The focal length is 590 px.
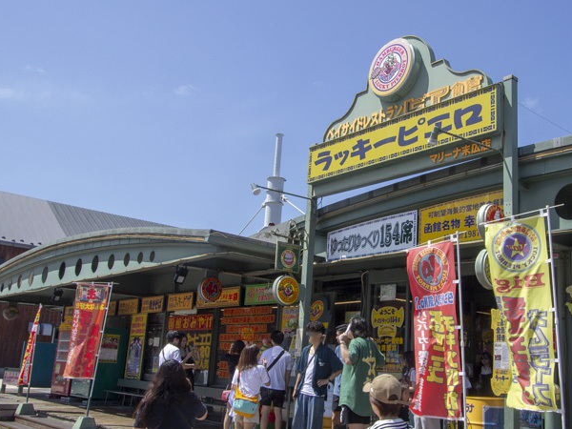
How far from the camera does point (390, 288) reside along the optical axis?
11.6 metres

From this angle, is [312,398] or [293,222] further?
[293,222]

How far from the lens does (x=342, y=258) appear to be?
10.8 meters

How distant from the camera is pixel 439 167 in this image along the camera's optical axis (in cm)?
906

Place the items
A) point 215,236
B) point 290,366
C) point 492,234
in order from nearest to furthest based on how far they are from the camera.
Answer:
point 492,234, point 290,366, point 215,236

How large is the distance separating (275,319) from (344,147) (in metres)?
4.66

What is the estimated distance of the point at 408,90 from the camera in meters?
10.1

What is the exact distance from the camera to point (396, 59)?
10290mm

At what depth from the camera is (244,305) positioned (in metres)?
14.3

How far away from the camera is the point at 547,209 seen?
21.9 ft

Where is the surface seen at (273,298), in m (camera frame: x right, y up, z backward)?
(-0.29, -1.88, -13.25)

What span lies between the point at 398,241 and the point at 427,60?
3036 mm

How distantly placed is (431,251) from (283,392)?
3.00 metres

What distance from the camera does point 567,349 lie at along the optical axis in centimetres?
827

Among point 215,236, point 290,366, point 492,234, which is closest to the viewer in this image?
point 492,234

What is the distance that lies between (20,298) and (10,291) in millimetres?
2541

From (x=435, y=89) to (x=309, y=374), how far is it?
16.5ft

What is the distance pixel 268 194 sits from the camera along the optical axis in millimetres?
27644

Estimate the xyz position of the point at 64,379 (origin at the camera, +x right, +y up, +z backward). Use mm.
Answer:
(-6085, -4541, -16152)

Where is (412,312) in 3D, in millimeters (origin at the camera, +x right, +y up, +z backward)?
(2337, -1809, -11068)

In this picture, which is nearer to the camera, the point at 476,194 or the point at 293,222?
the point at 476,194

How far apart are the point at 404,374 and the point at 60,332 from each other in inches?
462
